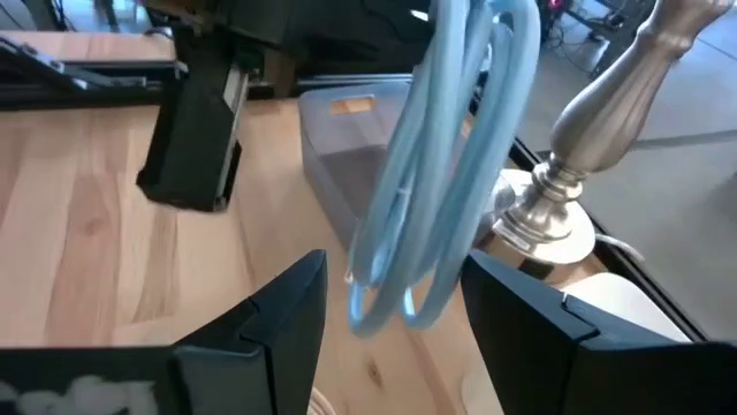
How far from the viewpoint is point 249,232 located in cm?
34.7

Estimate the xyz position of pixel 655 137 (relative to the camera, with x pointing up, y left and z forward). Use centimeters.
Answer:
(44.7, -191.3, 245.4)

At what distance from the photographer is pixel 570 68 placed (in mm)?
3055

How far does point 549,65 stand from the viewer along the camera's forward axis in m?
3.025

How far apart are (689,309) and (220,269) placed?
1.898 metres

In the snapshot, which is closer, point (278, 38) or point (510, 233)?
point (278, 38)

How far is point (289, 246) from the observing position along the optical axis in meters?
0.344

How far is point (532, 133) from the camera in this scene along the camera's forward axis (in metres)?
2.252

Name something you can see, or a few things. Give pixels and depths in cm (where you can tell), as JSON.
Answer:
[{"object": "grey bin", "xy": [369, 150]}, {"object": "hanging coil", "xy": [443, 173], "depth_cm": 9.7}]

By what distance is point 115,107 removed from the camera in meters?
0.433

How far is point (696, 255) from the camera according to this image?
5.683 ft

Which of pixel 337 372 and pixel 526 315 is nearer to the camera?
pixel 526 315

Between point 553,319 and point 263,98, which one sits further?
point 263,98

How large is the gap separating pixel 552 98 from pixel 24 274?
9.576 ft

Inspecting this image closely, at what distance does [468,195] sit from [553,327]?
0.141 ft

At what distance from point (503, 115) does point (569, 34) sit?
3958 millimetres

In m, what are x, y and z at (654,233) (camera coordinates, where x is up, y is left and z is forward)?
(-0.135, -1.390, 1.790)

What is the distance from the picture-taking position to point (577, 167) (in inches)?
12.36
